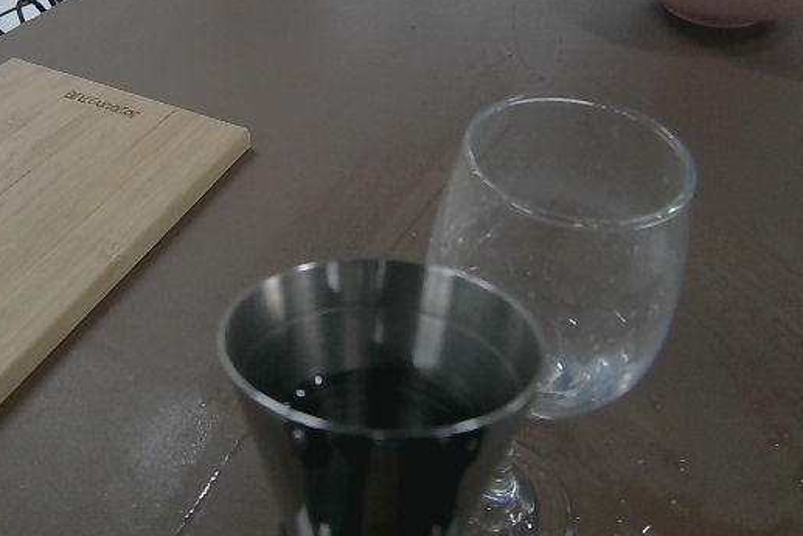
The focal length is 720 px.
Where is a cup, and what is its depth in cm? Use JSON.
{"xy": [384, 375], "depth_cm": 19.8}
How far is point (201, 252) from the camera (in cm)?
45.1
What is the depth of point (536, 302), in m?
0.199
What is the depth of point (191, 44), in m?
0.661
